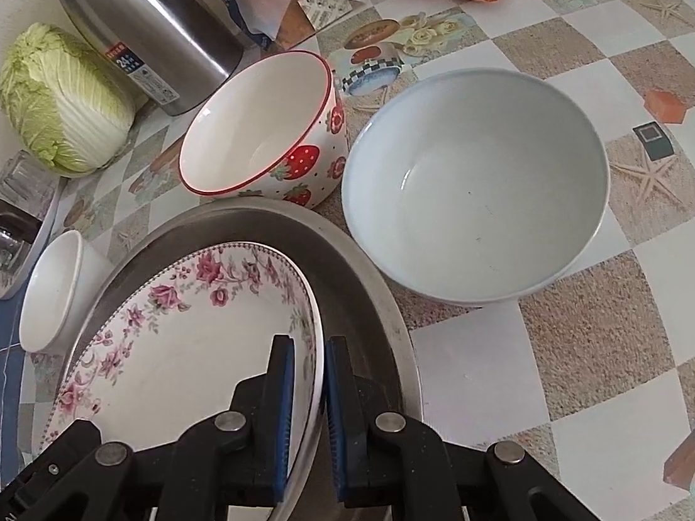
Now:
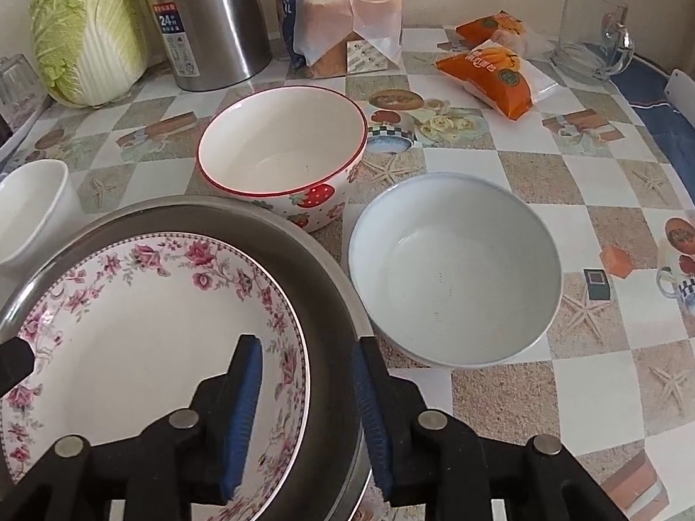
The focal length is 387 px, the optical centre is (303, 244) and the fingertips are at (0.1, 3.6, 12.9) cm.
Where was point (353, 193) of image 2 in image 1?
[347, 143]
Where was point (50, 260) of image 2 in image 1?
[80, 330]
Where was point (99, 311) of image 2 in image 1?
[133, 368]
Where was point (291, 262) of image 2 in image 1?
[295, 241]
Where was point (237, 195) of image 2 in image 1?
[221, 194]
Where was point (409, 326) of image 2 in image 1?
[447, 267]
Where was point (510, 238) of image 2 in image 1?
[529, 124]
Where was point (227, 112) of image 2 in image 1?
[198, 119]
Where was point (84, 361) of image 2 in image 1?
[132, 421]
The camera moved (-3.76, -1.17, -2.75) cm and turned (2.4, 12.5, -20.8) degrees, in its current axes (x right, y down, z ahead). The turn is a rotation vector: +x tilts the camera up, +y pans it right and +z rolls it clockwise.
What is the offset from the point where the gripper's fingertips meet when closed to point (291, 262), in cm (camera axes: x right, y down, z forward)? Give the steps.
In image 1: (295, 241)
Lens distortion: small
Without the rotation = (295, 241) rotated by (-2.4, -12.5, 20.8) degrees = (209, 239)
Shift in x = 209 − 291 = -82 px
Pixels from centre = 209 − 303 = -94 px
Depth = (focal length × move right − pixels from centre × move ahead) / shift = (387 × (-3.76) − (-94) × (-2.75)) / (-82) = (-1455.12 − 258.5) / (-82) = -1713.62 / (-82) = 20.9 cm
Right of the camera = (x − centre x) × depth / focal length = (291 − 303) × 20.9 / 387 = -0.6 cm
Down from the camera = (y − centre y) × depth / focal length = (262 − 244) × 20.9 / 387 = 1.0 cm
From the fingertips = (right, down, depth) − fingertips = (-0.6, 1.0, 20.9) − (0.1, 3.6, 12.9) = (-0.7, -2.6, 8.0) cm
Between the fingers? no
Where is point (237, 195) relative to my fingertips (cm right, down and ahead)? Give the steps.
In image 1: (221, 194)
Lens distortion: small
Without the rotation = (221, 194) rotated by (-2.4, -12.5, 20.8) degrees = (152, 164)
Shift in x = 152 − 237 = -85 px
Pixels from centre = 152 − 303 = -151 px
Depth = (focal length × move right − pixels from centre × move ahead) / shift = (387 × (-3.76) − (-151) × (-2.75)) / (-85) = (-1455.12 − 415.25) / (-85) = -1870.37 / (-85) = 22.0 cm
Right of the camera = (x − centre x) × depth / focal length = (237 − 303) × 22.0 / 387 = -3.8 cm
Down from the camera = (y − centre y) × depth / focal length = (195 − 244) × 22.0 / 387 = -2.8 cm
From the fingertips = (right, down, depth) − fingertips = (-3.8, -2.8, 22.0) − (0.1, 3.6, 12.9) = (-3.9, -6.4, 9.1) cm
Between the fingers? no
